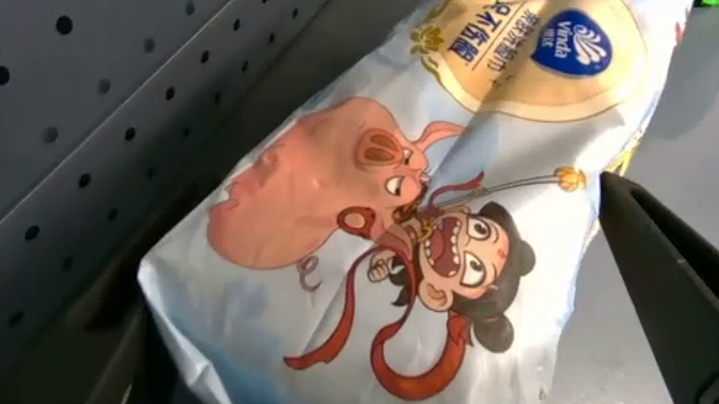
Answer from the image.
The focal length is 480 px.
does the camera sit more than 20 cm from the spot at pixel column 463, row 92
no
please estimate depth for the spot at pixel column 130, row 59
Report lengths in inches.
Looks like 7.3 in.
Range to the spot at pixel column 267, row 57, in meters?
Close to 0.267 m.
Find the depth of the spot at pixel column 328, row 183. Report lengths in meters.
Maybe 0.101 m.
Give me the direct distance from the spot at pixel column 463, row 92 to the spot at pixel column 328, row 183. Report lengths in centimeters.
approx 4.0 cm
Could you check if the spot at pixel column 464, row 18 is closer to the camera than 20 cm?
yes
